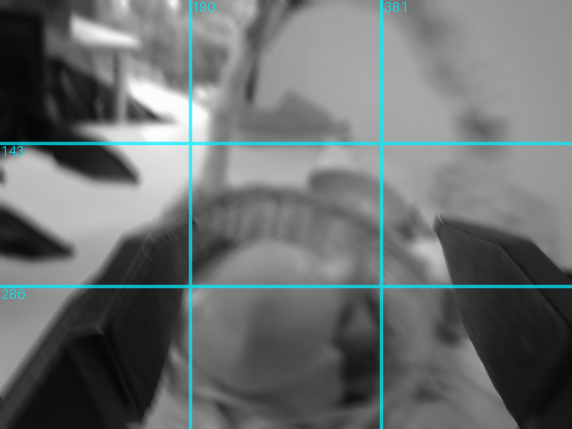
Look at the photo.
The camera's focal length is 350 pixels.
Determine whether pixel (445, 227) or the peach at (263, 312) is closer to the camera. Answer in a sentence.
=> In this photo, of pixel (445, 227) and the peach at (263, 312), the one closer to the camera is pixel (445, 227).
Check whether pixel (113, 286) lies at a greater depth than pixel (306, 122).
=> no
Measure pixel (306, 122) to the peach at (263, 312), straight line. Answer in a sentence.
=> The distance separating pixel (306, 122) and the peach at (263, 312) is roughly 0.604 metres.
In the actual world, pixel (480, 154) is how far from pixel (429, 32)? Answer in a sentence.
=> The vector from pixel (480, 154) to pixel (429, 32) has a length of 0.057 metres.
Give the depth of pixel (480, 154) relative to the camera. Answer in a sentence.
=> The camera is separated from pixel (480, 154) by 0.152 metres.
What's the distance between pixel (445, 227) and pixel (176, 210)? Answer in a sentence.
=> The straight-line distance between pixel (445, 227) and pixel (176, 210) is 0.177 metres.
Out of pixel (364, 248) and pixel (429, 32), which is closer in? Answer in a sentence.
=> Of pixel (364, 248) and pixel (429, 32), the lower depth value goes to pixel (429, 32).
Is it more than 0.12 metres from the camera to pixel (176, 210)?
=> yes
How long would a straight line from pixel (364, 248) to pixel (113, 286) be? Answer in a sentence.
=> Going straight from pixel (364, 248) to pixel (113, 286) covers 0.244 metres.
